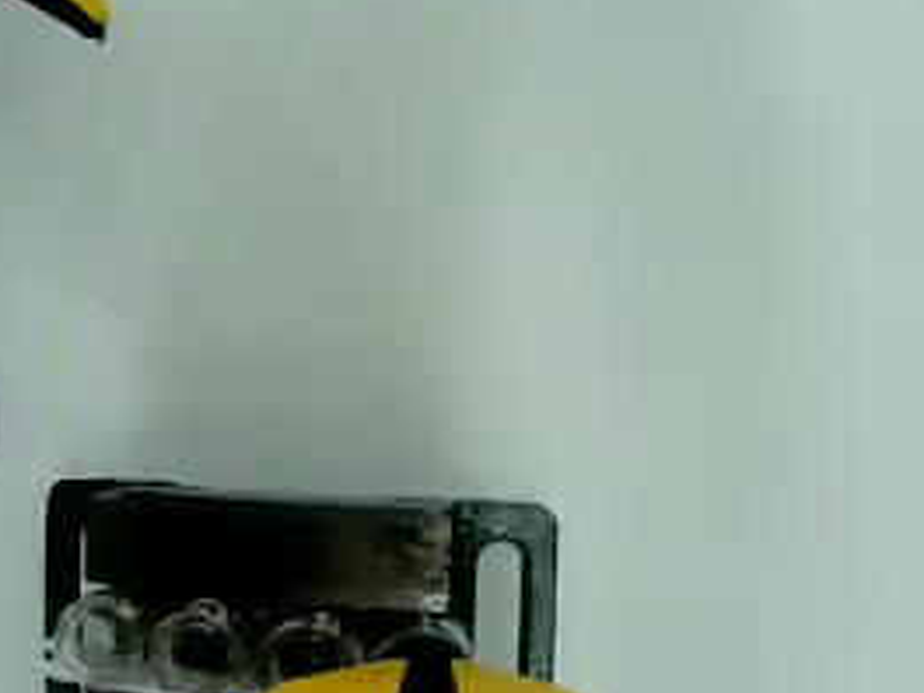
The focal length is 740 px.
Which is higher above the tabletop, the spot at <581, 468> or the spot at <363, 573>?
spot at <363, 573>

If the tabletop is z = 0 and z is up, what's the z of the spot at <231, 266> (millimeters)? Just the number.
0

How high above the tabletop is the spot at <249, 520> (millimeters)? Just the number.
44

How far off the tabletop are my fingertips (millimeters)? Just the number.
62

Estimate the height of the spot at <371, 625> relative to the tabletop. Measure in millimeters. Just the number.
46

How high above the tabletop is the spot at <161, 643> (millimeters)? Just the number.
52

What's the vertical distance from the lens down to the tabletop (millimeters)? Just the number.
199

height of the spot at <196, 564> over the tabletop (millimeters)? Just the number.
45

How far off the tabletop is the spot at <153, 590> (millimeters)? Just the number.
46

